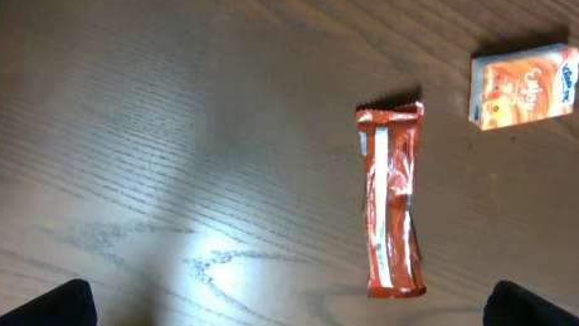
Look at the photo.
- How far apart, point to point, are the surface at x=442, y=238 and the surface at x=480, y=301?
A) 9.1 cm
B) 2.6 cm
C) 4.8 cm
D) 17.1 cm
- A)
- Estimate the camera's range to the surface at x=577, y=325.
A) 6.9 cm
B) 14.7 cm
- A)
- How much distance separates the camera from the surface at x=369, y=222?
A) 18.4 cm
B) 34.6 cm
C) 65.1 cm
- B)
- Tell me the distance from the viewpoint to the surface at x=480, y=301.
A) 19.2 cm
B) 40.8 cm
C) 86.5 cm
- B)
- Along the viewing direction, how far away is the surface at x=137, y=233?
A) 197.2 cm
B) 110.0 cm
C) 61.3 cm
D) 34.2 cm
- D)
